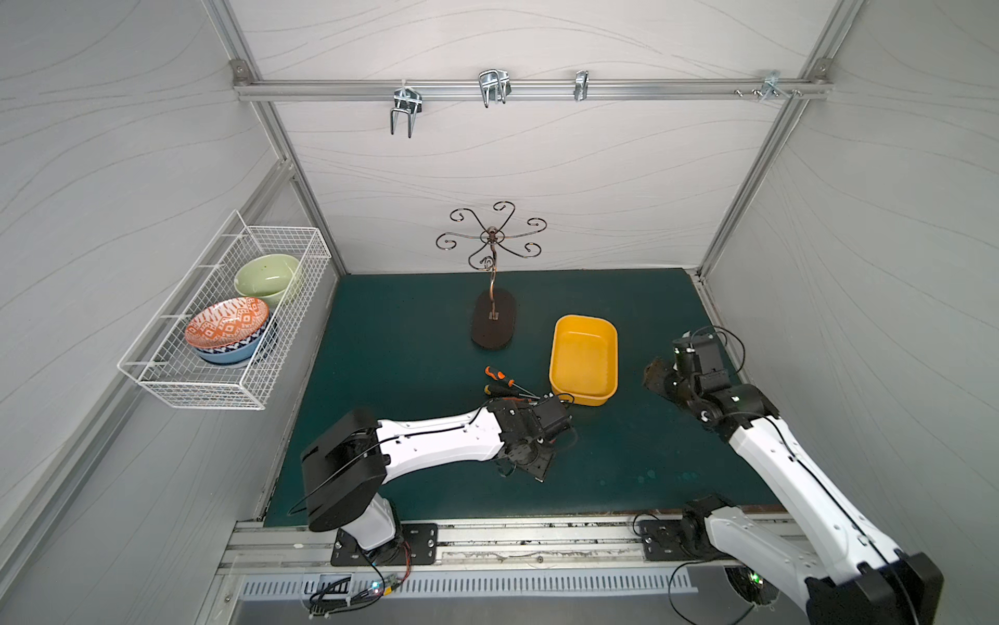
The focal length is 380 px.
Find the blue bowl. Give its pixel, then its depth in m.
(242, 351), 0.583 m
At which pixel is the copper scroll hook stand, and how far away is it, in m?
(484, 258), 0.796 m
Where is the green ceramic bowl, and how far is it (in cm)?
(268, 276), 75.0 cm
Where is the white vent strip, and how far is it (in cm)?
(592, 582), 71.6 cm
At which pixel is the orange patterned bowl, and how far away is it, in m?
(239, 318), 0.657 m
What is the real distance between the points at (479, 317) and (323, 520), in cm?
71.9
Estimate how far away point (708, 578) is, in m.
0.717
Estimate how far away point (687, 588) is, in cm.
71.1
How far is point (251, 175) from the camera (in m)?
0.837
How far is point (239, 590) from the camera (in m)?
0.707
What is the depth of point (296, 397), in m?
1.003
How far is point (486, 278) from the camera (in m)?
0.966
